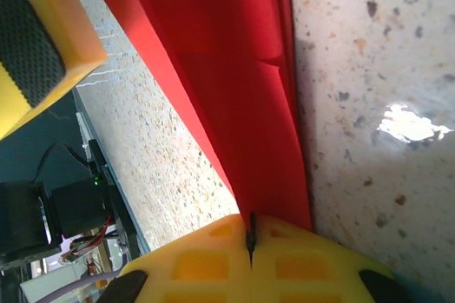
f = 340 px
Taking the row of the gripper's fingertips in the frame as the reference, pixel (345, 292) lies below it.
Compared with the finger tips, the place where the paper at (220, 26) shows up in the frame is higher.
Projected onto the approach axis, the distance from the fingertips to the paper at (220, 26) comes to 0.6 cm.
